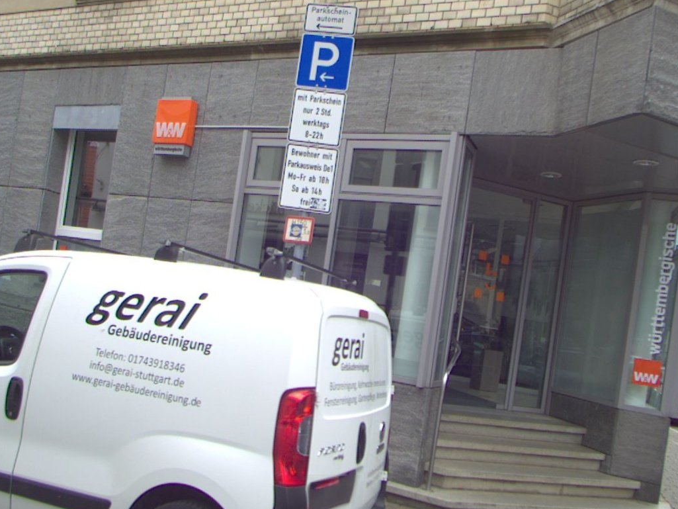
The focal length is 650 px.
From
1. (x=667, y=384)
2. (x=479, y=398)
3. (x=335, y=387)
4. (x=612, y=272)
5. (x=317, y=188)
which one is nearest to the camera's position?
(x=335, y=387)

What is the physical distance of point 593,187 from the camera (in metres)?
6.86

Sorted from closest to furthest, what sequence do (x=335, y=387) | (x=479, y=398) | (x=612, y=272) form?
(x=335, y=387) → (x=612, y=272) → (x=479, y=398)

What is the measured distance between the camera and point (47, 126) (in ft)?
26.3

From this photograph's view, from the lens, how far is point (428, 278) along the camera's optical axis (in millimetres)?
6009

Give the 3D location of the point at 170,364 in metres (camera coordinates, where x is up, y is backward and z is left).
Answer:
(-0.50, -3.03, 0.80)

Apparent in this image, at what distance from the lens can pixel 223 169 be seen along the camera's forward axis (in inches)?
268

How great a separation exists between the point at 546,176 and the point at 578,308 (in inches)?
64.4

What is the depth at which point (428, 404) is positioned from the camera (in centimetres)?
558

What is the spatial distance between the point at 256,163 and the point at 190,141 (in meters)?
0.83

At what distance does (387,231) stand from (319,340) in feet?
32.7

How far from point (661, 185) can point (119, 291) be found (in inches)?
217

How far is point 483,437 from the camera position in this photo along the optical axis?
6.46m

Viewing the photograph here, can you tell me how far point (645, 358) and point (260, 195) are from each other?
14.0 feet

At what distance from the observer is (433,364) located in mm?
5608

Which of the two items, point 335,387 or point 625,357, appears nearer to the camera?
point 335,387

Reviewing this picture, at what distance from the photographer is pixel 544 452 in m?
6.33

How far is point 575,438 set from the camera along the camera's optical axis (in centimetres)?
691

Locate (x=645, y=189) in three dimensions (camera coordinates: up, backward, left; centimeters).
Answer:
(61, -666, -305)

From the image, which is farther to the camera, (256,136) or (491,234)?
(491,234)

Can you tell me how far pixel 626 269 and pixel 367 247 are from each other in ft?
36.4

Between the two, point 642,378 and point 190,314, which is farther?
point 642,378

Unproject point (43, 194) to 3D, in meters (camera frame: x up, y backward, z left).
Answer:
(0.70, -7.94, 3.62)
